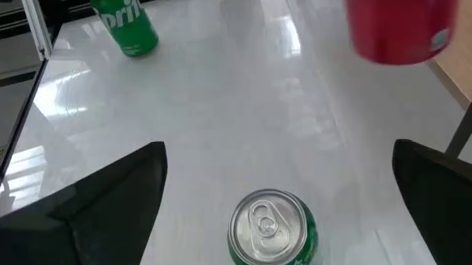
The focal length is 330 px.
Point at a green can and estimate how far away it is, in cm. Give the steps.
Location: (272, 233)
Edge pixels: (229, 226), (316, 247)
Apparent size = √((316 - 229)² + (247 - 226)²) = 89 px
Actual size ≈ 6.1 cm
Depth = focal length · actual size / apparent size = 330 · 6.1 / 89 = 22.6 cm
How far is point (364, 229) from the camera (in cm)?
32.5
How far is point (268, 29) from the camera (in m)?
0.542
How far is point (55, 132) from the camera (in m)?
0.490
